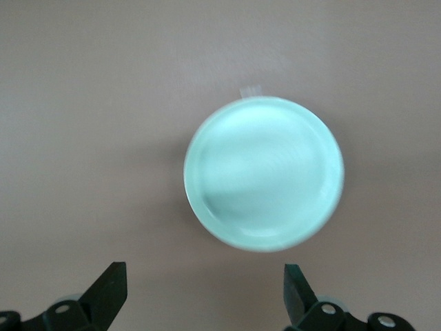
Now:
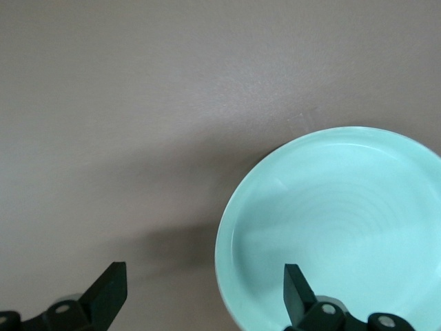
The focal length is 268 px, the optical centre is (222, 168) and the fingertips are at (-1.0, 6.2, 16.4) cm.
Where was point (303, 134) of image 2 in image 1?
[247, 100]
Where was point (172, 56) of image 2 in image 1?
[172, 38]
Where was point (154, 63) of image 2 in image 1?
[160, 41]
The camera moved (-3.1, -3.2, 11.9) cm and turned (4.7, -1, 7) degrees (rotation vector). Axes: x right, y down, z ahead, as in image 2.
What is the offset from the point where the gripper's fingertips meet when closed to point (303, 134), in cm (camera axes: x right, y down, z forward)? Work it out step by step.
Match in image 1: (247, 100)
Lens distortion: small
Corrected for the turn = (247, 100) rotated by (-4.7, 1, -7) degrees = (244, 120)
Shift in x = 244 - 303 = -59 px
Pixels from centre = 244 - 222 = 22 px
Depth = (focal length * move right - pixels from centre * move ahead) / shift = (268 * (-3.1) - 22 * 11.9) / (-59) = (-830.8 - 261.8) / (-59) = -1092.6 / (-59) = 18.5 cm
Right of the camera = (x - centre x) * depth / focal length = (303 - 222) * 18.5 / 268 = 5.6 cm
Down from the camera = (y - centre y) * depth / focal length = (134 - 168) * 18.5 / 268 = -2.3 cm
Offset = (right, down, depth) - fingertips = (5.6, -2.3, 18.5) - (-1.0, 6.2, 16.4) = (6.6, -8.5, 2.1) cm
Between the fingers? no
